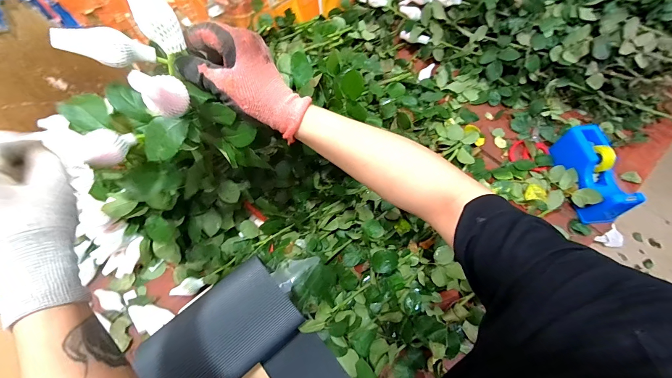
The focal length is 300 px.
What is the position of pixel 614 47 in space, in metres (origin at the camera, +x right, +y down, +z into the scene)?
(0.719, -0.366, 0.799)

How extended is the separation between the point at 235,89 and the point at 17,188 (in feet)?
0.61

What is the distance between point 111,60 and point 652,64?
1171 mm

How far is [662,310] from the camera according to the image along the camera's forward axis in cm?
18.8

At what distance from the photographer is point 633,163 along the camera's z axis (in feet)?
2.59

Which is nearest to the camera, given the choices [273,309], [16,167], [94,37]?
[16,167]

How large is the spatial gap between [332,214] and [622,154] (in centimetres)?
79.0

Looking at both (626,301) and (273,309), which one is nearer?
(626,301)

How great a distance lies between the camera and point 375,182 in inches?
13.95

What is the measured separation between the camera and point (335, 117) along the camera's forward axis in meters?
0.33

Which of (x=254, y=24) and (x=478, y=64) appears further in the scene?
(x=478, y=64)

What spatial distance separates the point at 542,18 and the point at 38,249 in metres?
1.12

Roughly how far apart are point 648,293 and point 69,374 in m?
0.40

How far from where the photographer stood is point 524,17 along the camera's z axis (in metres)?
0.86

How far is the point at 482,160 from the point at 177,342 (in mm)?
733

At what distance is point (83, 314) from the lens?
0.745 ft

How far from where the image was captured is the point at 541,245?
267 millimetres

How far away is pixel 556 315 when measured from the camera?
23.1 cm

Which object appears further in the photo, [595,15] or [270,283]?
[595,15]

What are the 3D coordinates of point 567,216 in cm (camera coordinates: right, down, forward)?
(52.8, 6.3, 69.9)

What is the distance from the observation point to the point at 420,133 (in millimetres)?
749

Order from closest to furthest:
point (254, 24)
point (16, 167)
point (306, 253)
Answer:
point (16, 167), point (306, 253), point (254, 24)

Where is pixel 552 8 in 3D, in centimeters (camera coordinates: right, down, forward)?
(58.1, -48.6, 83.1)
